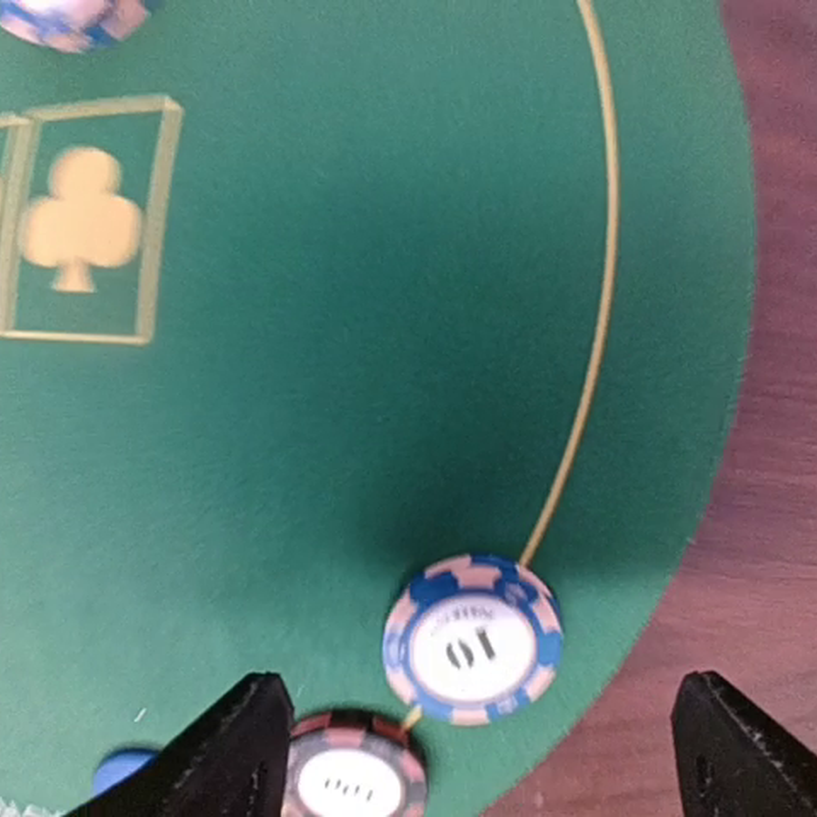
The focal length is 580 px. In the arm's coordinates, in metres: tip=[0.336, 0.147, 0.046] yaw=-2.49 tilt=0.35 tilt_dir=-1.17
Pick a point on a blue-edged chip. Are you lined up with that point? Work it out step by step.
Blue-edged chip: pixel (474, 630)
Where the gripper would land: (471, 644)
Gap right in the picture ~ 0.001 m
Gap up in the picture ~ 0.003 m
Picture right, in the arm's axes = (cos(yaw), sin(yaw)) = (cos(-2.49), sin(-2.49)) = (-0.795, -0.606)
Picture up, in the arm's axes = (-sin(yaw), cos(yaw)) = (0.606, -0.795)
Move = gap right * picture right + gap up * picture up = 0.001 * (-0.795, -0.606) + 0.003 * (0.606, -0.795) = (0.001, -0.003) m
Target = tip + move = (0.336, 0.147) + (0.001, -0.003) = (0.337, 0.144) m
Distance to move = sqrt(0.001**2 + (-0.003)**2) = 0.003 m
Lined up (within 0.02 m)? 0.003 < 0.02, so yes
